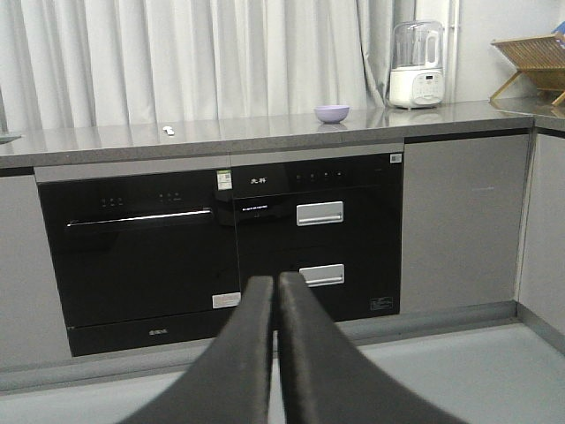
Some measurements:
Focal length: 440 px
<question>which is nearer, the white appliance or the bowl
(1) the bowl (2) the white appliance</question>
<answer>1</answer>
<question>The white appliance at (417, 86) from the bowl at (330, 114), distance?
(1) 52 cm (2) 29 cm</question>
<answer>1</answer>
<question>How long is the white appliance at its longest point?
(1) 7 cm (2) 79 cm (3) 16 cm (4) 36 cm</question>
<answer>4</answer>
